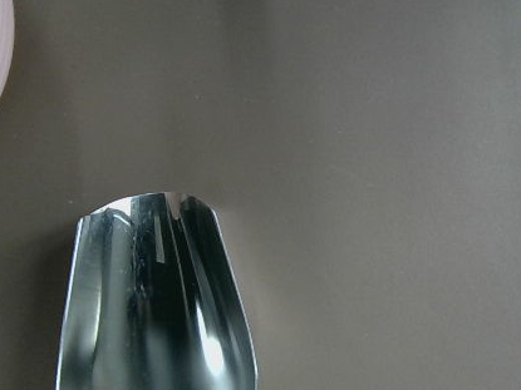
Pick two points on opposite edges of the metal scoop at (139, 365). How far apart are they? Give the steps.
Physical size ~ 10.0 cm
Opposite edges: (59, 358), (256, 377)
Size in the image = sqrt((256 - 59)**2 + (377 - 358)**2) = 198 px
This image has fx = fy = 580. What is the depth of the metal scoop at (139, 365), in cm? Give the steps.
Distance from the camera = focal length * physical size / size in the image = 580 * 10.0 / 198 = 29.3 cm
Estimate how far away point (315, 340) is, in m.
0.325
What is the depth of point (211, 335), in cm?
30.2
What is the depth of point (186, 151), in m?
0.317
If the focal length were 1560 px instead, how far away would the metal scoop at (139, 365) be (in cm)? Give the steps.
Distance from the camera = focal length * physical size / size in the image = 1560 * 10.0 / 198 = 78.8 cm
